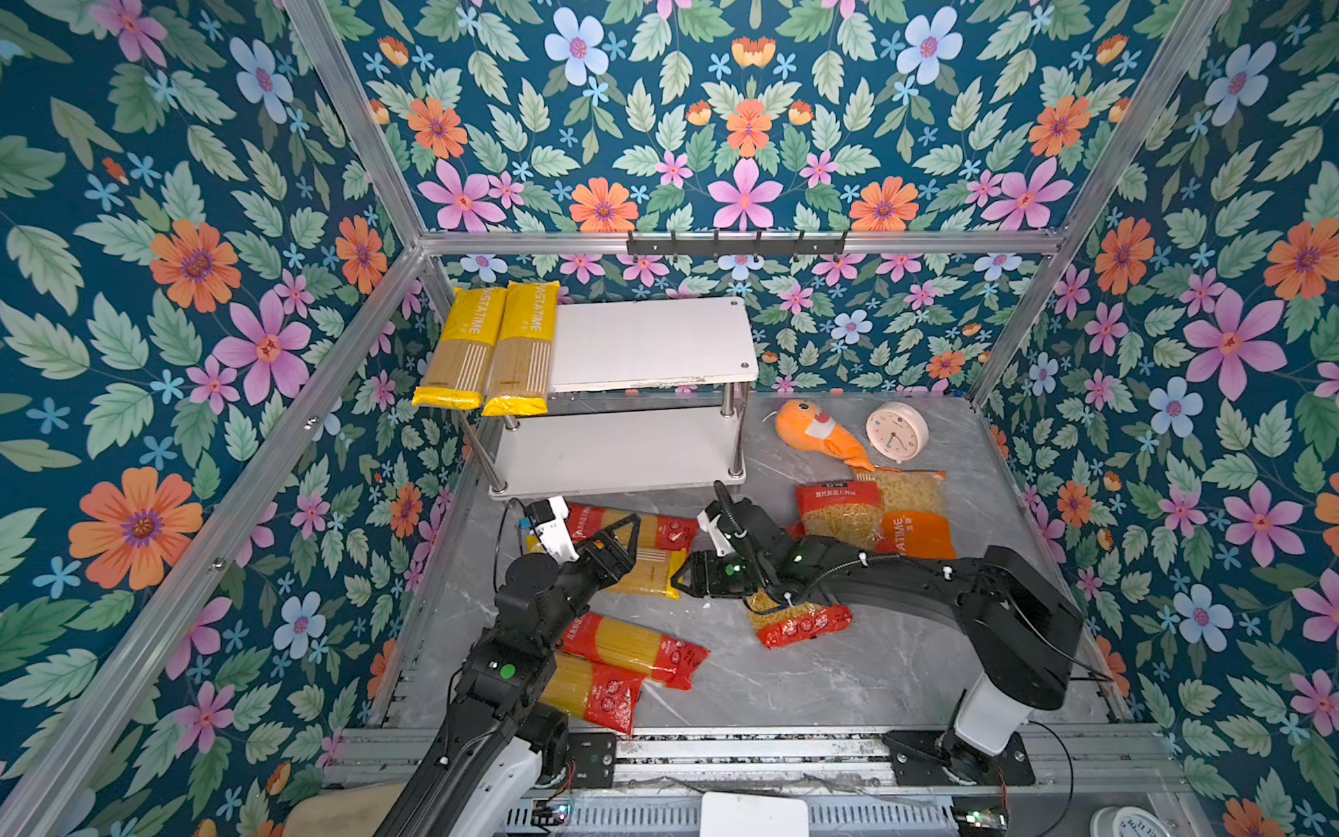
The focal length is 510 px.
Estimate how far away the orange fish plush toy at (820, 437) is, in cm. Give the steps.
Physical size ~ 21.9 cm
Endpoints: (779, 404), (861, 470)
Size in the image = sqrt((861 - 779)**2 + (470 - 404)**2) = 105 px
Depth = focal length * physical size / size in the image = 510 * 21.9 / 105 = 106.4 cm
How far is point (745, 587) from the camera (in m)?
0.73
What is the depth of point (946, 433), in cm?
115.8
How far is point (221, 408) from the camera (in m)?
0.60
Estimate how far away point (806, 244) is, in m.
0.93
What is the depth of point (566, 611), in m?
0.62
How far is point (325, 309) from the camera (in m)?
0.76
